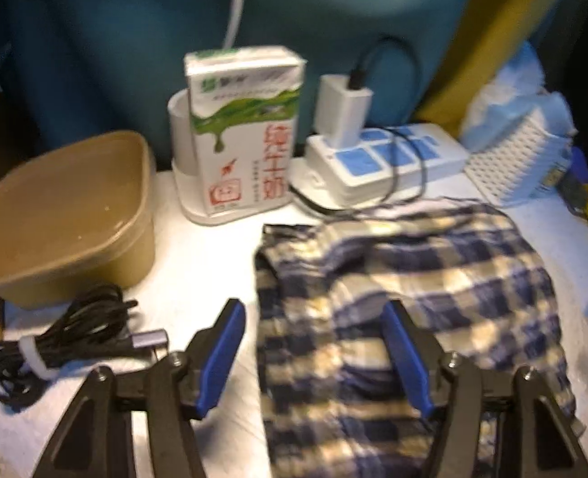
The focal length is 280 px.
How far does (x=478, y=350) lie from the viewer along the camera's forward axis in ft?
0.392

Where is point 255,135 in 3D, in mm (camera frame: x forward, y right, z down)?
(160, -24, -63)

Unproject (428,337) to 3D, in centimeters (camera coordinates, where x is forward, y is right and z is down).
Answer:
(8.6, 4.8, 3.5)

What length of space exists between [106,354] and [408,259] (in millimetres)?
188

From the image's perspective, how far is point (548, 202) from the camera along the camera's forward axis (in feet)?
0.918

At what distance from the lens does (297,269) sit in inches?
5.24

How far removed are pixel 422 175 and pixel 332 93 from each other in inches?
4.57

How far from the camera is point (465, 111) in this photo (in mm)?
253

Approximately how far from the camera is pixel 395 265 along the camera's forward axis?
0.458 ft

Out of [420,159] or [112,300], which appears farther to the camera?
[420,159]

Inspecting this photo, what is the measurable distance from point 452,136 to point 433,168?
0.307 feet

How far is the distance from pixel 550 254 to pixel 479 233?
0.612 feet

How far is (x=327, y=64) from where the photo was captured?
18.4 cm

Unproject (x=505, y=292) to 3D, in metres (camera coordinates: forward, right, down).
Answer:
(0.142, 0.140, 0.036)

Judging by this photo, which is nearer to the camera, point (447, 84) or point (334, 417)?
point (334, 417)

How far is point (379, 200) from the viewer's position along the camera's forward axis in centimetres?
23.0

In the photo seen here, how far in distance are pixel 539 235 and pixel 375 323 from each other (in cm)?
28.7

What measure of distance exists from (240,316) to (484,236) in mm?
168

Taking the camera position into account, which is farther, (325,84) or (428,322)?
(325,84)

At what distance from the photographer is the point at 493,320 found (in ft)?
0.427

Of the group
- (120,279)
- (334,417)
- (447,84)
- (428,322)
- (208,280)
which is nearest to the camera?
(334,417)

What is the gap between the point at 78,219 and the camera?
17.9 centimetres

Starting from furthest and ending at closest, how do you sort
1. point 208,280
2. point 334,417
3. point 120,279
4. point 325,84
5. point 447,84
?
point 447,84, point 325,84, point 208,280, point 120,279, point 334,417
